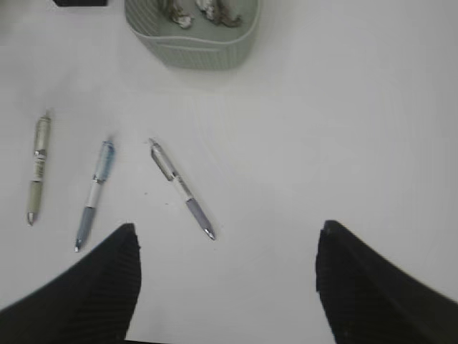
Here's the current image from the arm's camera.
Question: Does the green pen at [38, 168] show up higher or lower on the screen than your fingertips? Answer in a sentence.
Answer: In the photo, the green pen at [38, 168] appears higher than the fingertips.

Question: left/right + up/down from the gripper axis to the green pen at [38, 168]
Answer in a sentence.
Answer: It's 9.2in left and 4.9in down in the gripper's frame.

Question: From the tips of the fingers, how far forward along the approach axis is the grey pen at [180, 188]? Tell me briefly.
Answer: 11.0in.

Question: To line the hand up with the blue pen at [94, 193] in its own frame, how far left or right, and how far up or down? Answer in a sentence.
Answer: The sideways and vertical offset from the gripper's axis to the blue pen at [94, 193] is 6.3in left and 5.8in down.

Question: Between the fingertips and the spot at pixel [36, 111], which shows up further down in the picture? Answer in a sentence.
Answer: The fingertips are further down in the picture.

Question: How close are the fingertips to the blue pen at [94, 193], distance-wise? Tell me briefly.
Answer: Around 14.1in to the blue pen at [94, 193].

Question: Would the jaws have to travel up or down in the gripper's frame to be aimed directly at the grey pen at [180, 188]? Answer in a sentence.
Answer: For pointing at the grey pen at [180, 188], the required vertical shift in the end effector's frame is down.

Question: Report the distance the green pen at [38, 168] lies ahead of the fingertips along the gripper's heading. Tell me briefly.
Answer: Still 12.1in.

